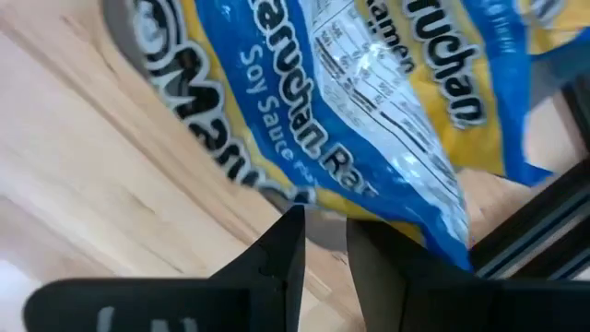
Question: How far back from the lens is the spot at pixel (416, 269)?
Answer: About 6.2cm.

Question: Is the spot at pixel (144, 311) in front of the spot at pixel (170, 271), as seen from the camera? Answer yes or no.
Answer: Yes.

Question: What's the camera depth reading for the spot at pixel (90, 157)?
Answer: About 17.6cm.

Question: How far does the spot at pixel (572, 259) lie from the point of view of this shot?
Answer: About 24.3cm.

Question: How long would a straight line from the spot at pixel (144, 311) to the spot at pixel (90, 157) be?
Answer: About 17.6cm.

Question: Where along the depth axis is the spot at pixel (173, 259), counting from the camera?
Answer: About 20.5cm.

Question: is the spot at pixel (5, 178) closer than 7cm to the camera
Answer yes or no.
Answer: No.

